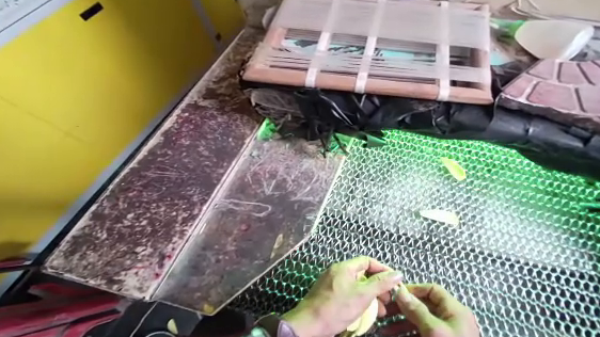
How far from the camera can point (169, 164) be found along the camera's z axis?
52.8cm

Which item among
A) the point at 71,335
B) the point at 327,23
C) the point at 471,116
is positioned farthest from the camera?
the point at 71,335

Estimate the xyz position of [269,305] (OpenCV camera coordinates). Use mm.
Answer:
(-36, 236, 477)

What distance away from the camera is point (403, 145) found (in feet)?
1.83

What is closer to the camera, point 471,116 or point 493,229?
point 471,116

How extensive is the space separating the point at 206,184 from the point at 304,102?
0.21 m

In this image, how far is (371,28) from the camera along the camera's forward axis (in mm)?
436

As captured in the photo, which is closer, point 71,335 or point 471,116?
point 471,116

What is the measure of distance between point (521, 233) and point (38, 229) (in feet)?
4.54

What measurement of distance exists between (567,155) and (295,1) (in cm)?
45.1

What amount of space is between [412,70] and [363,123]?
120mm

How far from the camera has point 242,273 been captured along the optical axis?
0.47 metres

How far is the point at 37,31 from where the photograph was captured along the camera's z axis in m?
0.89

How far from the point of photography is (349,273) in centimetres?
39.3

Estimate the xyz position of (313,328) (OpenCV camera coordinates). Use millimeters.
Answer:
(15, 196, 338)

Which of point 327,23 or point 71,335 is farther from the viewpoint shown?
point 71,335

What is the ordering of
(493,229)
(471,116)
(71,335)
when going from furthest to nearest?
1. (71,335)
2. (493,229)
3. (471,116)

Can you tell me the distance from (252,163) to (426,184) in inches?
10.95

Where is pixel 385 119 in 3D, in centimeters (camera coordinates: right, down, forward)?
(10.7, -8.0, 39.8)

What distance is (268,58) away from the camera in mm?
416

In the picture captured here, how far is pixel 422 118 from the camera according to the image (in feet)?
1.26

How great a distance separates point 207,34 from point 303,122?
120.6 cm

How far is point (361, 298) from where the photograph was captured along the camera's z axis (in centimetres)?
36.3
